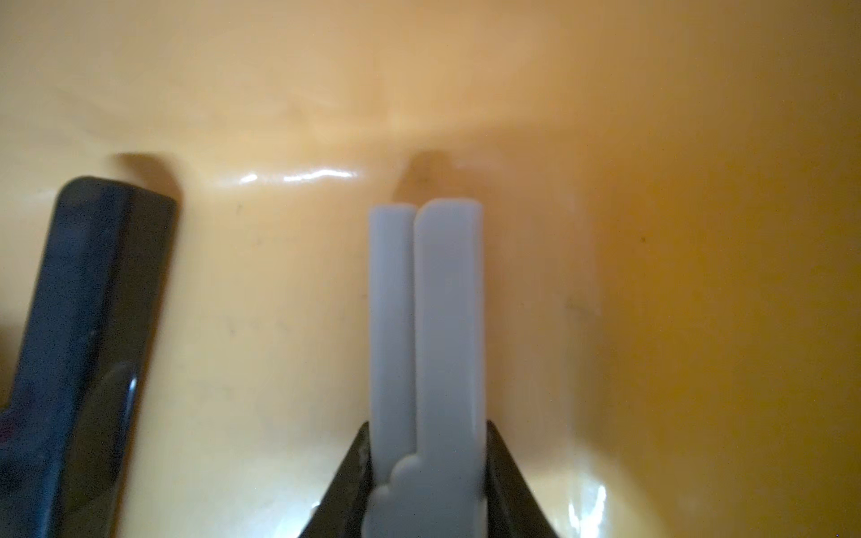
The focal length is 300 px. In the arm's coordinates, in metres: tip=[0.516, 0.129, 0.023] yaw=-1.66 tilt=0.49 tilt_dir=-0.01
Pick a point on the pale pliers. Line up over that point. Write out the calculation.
Pale pliers: pixel (429, 303)
Where the gripper would land: (430, 438)
Offset right in the image: about 0.000 m
Offset up in the image: about 0.041 m
Image right, in the arm's axes = (cos(yaw), sin(yaw)) = (cos(-1.66), sin(-1.66)) = (-0.089, -0.996)
Image up, in the arm's axes = (-sin(yaw), cos(yaw)) = (0.996, -0.089)
Move = offset right * image right + offset up * image up = 0.000 * (-0.089, -0.996) + 0.041 * (0.996, -0.089) = (0.041, -0.004) m
Goal = tip + move = (0.516, 0.129) + (0.041, -0.004) = (0.557, 0.125) m
Length of the move = sqrt(0.041^2 + (-0.004)^2) = 0.041 m
Already lined up (within 0.02 m)? 0.041 >= 0.02, so no
